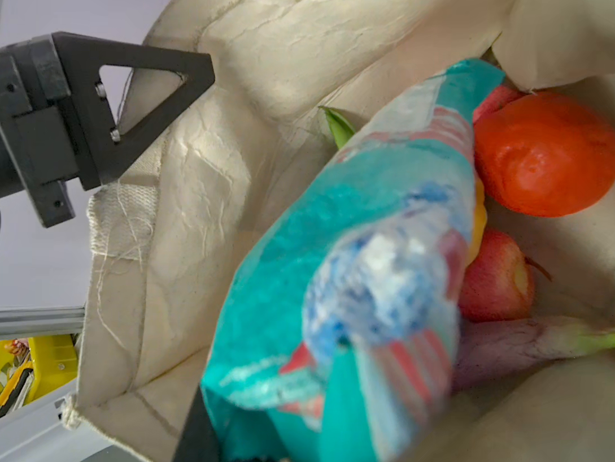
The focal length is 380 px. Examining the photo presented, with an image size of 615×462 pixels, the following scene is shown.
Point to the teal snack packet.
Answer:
(349,274)

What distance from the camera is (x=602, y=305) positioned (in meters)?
0.287

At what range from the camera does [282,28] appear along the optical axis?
7.57 inches

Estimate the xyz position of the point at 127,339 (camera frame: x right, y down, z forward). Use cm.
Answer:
(-8.7, 4.9, 17.6)

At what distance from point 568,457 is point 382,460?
185mm

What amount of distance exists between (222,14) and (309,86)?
0.259 feet

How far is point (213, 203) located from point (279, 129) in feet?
0.277

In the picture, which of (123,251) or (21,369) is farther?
(21,369)

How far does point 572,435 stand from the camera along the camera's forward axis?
228 millimetres

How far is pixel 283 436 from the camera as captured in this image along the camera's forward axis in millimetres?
79

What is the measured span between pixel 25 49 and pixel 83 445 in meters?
0.322

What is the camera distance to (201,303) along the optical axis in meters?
0.218

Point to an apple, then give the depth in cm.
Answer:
(495,284), 28.4 cm

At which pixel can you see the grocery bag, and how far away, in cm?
[261, 145], 25.7 cm

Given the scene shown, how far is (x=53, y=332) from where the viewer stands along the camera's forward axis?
653 mm

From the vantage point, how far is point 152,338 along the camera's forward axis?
18.8 cm

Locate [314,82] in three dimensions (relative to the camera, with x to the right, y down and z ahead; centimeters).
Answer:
(0.4, -8.8, 23.9)

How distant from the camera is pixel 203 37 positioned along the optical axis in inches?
7.48

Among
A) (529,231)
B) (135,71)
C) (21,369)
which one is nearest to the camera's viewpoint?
(135,71)

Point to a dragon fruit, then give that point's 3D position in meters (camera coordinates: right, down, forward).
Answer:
(526, 339), at (0.123, 0.057, 0.269)

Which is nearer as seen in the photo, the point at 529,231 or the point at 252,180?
the point at 252,180
